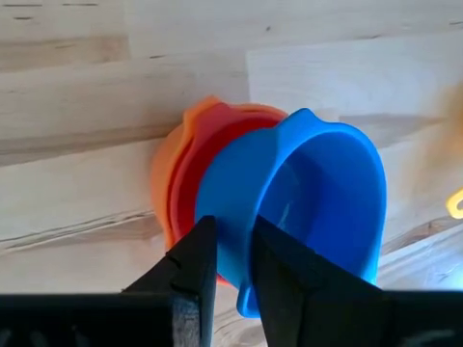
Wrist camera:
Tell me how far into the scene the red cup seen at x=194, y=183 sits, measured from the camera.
12.5 centimeters
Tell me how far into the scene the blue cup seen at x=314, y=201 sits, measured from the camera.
14.5 centimeters
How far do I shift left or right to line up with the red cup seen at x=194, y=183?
left by 1.5 centimeters
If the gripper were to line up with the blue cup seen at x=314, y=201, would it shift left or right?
right
